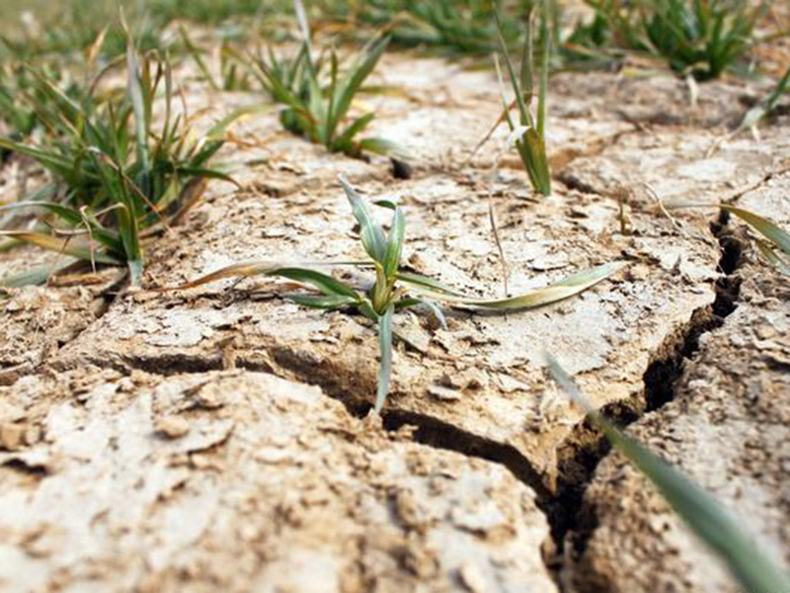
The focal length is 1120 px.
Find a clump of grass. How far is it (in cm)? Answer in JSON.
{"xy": [395, 285], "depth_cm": 41.0}
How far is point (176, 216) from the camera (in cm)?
48.3
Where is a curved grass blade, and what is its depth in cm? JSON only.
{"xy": [534, 296], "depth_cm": 40.3}
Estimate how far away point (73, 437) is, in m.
0.35
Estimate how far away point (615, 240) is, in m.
0.44
